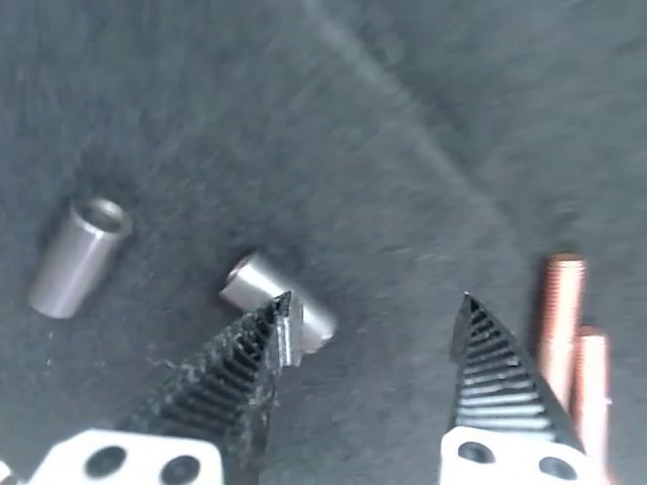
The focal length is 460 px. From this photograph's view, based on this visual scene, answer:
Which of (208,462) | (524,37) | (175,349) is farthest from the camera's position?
(175,349)

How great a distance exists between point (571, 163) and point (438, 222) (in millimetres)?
47

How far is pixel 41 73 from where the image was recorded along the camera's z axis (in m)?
0.15

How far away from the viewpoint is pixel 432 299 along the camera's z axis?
6.75 inches

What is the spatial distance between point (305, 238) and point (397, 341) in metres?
0.05

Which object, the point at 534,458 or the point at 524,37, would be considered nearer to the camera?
the point at 534,458

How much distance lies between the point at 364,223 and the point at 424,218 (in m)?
0.02

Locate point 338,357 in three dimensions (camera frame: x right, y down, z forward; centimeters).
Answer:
(0.7, 4.7, 18.1)

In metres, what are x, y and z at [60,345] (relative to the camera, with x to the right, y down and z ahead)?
(-0.103, 0.043, 0.182)

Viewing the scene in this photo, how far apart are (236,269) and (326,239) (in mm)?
34

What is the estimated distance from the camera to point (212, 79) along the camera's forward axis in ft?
0.49

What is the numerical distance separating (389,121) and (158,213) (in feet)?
0.28

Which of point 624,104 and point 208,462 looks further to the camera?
point 624,104

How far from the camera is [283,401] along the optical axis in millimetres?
188

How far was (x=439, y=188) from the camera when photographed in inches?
6.21

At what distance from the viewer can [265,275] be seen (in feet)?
0.53

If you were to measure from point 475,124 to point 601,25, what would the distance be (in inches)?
1.82

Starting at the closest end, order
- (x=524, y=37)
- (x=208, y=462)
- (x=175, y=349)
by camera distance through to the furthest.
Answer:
(x=208, y=462) → (x=524, y=37) → (x=175, y=349)

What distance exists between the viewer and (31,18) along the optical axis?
0.471ft

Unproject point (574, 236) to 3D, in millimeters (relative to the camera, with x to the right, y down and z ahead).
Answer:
(89, 0, 162)

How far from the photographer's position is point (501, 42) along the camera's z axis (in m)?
0.14

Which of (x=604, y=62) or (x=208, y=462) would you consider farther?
(x=604, y=62)

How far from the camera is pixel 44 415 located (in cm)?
19.3
